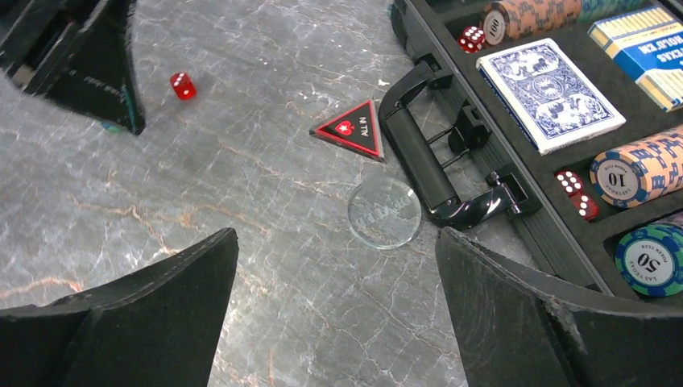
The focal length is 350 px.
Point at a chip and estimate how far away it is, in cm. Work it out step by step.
Pixel: (648, 257)
Opposite edges: (648, 225), (648, 295)
Apparent span = 295 - 225 = 70 px
Real span ≈ 4.1 cm
Depth = focal length * real span / apparent span = 350 * 4.1 / 70 = 20.5 cm
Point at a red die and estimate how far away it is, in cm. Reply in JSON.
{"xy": [181, 82], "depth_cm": 31.4}
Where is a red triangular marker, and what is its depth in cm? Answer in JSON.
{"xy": [349, 131], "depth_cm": 30.1}
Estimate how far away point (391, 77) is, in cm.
33.7
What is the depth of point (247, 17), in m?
0.38
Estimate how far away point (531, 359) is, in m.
0.08
